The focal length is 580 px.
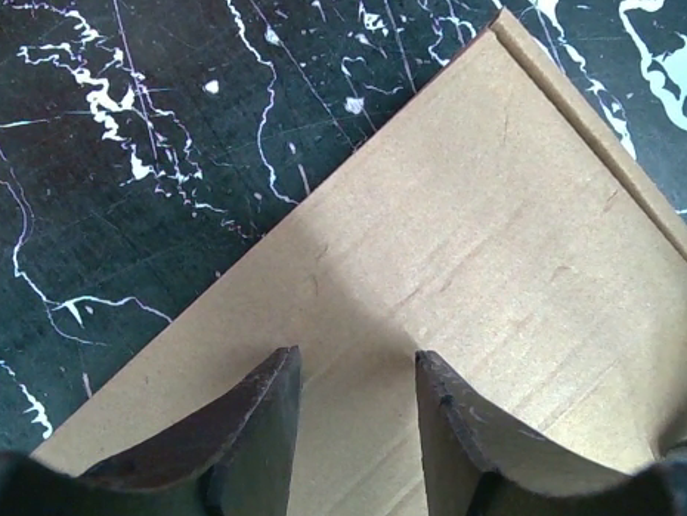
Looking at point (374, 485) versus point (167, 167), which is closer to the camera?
point (374, 485)

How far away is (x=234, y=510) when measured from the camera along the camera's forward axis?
2.90 inches

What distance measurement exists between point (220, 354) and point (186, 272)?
56mm

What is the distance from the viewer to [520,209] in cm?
15.5

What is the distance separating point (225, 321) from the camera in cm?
15.0

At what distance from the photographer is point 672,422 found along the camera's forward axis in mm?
161

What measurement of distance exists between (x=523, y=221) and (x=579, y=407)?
2.13 inches

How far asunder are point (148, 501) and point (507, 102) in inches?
5.45

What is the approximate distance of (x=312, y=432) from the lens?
14.9 cm

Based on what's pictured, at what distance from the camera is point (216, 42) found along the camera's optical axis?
0.20 meters

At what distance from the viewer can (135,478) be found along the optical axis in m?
0.07

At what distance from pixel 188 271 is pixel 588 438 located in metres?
0.14

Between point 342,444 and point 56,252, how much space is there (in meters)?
0.12

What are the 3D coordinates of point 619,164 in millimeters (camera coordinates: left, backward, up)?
(-75, -155, 25)

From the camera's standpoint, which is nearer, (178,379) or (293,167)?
(178,379)

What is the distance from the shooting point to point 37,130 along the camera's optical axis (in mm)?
194

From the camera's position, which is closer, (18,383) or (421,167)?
(421,167)

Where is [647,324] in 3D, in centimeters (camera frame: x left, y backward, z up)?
(-8.6, -15.8, -1.9)

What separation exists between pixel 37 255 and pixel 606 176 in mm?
179

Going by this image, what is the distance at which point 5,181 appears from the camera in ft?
0.63

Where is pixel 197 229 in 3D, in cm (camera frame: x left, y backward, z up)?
(4.9, -19.8, 0.9)
